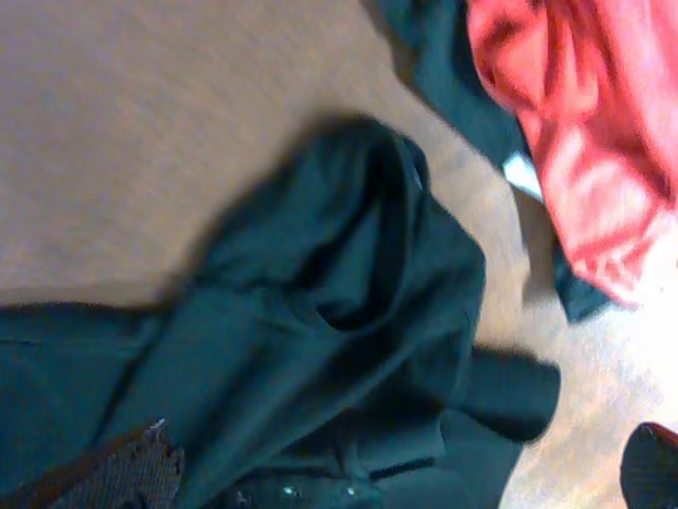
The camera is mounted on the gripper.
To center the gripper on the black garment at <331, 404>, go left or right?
left
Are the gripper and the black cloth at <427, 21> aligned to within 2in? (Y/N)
N
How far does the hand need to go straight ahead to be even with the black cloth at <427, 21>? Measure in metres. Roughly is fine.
approximately 0.20m
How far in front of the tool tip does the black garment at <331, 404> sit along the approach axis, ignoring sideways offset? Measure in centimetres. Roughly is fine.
approximately 17cm
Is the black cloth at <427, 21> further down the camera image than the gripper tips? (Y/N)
N
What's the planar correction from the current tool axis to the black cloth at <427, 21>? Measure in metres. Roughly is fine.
0.01m right, 0.08m up
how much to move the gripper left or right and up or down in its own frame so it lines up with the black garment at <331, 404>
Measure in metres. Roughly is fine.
0.04m left, 0.14m down
